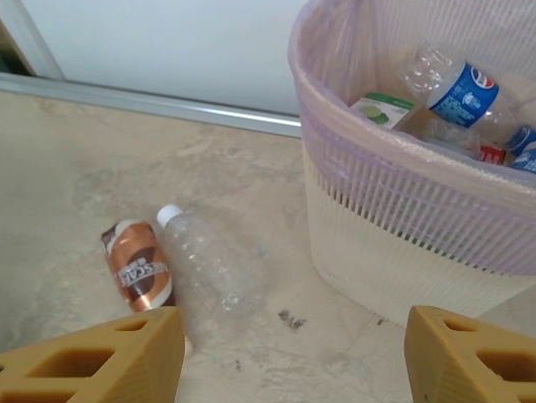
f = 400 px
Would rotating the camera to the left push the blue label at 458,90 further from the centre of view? Yes.
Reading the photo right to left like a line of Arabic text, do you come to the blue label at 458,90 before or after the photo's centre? Before.
